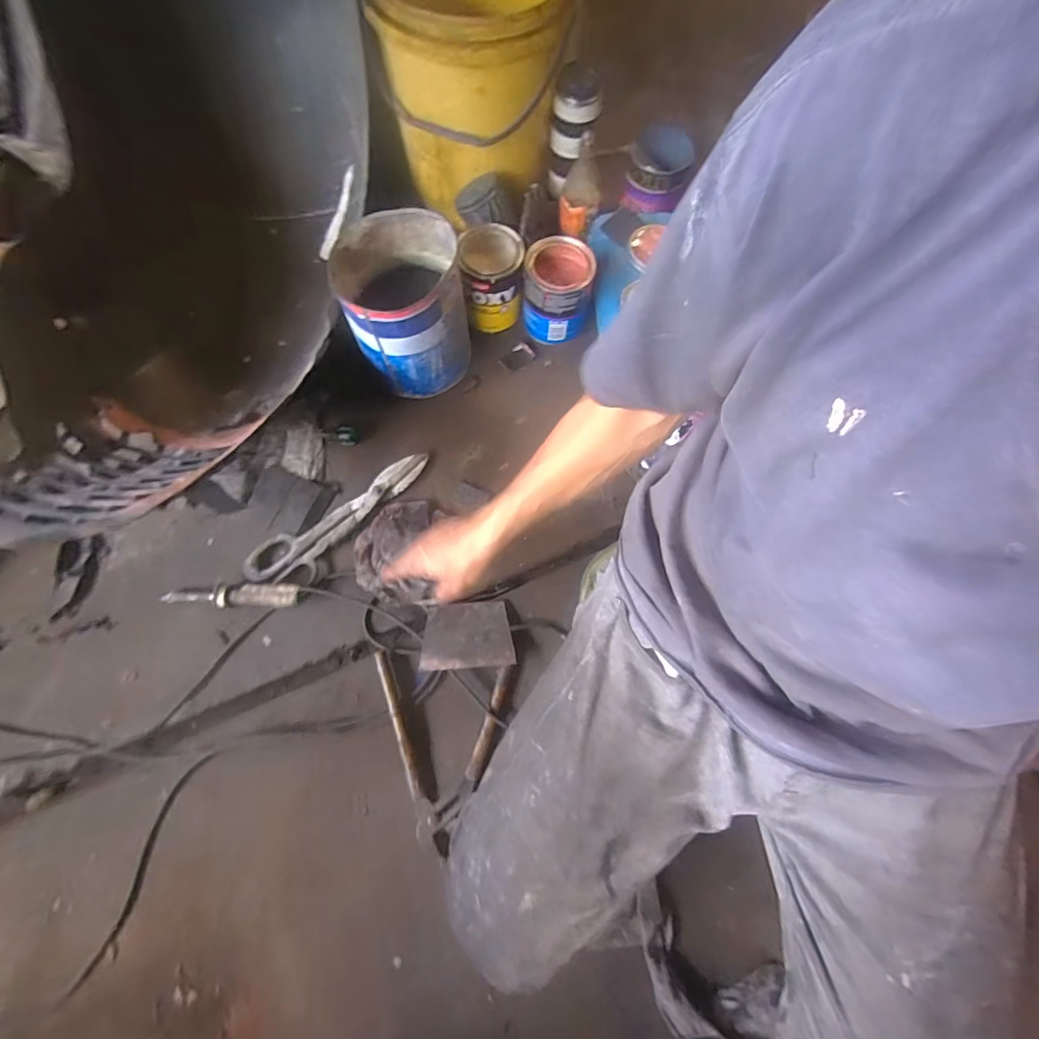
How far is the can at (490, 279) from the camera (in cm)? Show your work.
Edge pixels: (493, 223), (484, 334)
Actual span: about 17.8 cm
Span in the image = sqrt((493 - 484)^2 + (334 - 223)^2) = 111 px
Focal length: about 500 px
Distance from the camera = focal length * actual span / span in the image = 500 * 17.8 / 111 = 80.2 cm
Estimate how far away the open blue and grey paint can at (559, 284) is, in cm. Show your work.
Edge pixels: (560, 235), (550, 345)
Actual span: about 17.5 cm
Span in the image = sqrt((560 - 550)^2 + (345 - 235)^2) = 110 px
Distance from the camera = focal length * actual span / span in the image = 500 * 17.5 / 110 = 79.5 cm
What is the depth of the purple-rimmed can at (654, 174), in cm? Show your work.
Edge pixels: (658, 124), (658, 213)
Actual span: about 14.7 cm
Span in the image = 213 - 124 = 89 px
Distance from the camera = focal length * actual span / span in the image = 500 * 14.7 / 89 = 82.6 cm
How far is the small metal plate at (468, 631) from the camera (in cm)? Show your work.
Edge pixels: (420, 645), (514, 645)
Actual span: about 12.4 cm
Span in the image = 514 - 420 = 94 px
Distance from the camera = focal length * actual span / span in the image = 500 * 12.4 / 94 = 66.0 cm
